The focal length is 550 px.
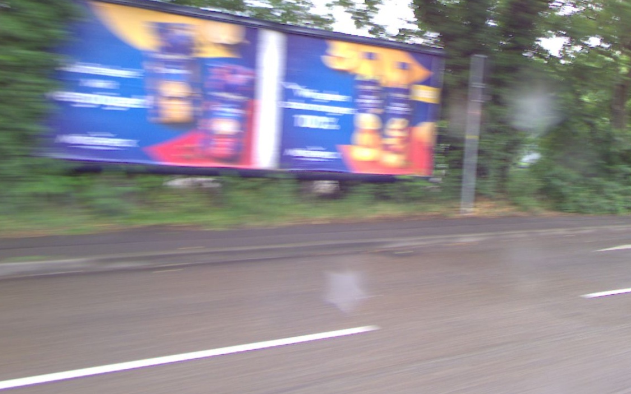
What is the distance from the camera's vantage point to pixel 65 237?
7543mm

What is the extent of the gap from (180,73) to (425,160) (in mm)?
5439

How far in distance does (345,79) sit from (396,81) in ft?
3.84

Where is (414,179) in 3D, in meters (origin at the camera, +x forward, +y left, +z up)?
(11.53, -2.10, 0.37)

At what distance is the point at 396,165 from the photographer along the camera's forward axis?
11.7m

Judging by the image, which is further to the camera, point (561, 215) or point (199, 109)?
point (561, 215)

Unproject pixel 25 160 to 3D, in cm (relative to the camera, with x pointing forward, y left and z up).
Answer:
(871, 437, 54)

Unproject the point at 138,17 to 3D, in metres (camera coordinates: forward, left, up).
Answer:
(9.43, 2.98, 2.92)

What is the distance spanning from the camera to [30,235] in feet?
24.9

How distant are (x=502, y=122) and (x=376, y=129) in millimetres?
2987

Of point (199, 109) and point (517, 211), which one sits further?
point (517, 211)

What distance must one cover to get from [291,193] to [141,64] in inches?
140

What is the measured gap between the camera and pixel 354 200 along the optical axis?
1081 cm

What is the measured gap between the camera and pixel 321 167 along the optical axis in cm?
1101

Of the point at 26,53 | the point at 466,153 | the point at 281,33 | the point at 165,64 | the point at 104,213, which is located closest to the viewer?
the point at 26,53

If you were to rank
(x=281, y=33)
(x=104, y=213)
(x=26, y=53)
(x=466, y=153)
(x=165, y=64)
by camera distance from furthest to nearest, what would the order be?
(x=466, y=153), (x=281, y=33), (x=165, y=64), (x=104, y=213), (x=26, y=53)

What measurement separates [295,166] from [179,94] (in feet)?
8.25

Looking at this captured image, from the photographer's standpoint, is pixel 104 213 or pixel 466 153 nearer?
pixel 104 213

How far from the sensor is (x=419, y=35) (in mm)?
11526

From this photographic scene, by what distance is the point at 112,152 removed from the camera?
9580mm

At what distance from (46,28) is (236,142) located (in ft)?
11.7

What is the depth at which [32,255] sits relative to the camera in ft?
22.2

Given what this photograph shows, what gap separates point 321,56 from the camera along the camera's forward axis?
1076 centimetres
